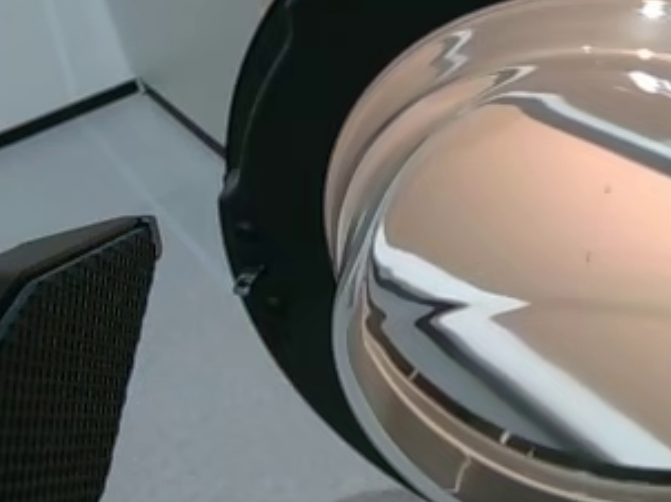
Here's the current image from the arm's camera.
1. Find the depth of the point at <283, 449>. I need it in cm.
About 93.5 cm.
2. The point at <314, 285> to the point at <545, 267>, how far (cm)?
About 13.4 cm.
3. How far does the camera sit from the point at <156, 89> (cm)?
About 161.2 cm.
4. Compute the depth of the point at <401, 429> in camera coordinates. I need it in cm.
About 42.7 cm.
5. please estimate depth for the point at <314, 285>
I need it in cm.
About 46.2 cm.
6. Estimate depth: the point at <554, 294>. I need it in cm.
About 38.3 cm.
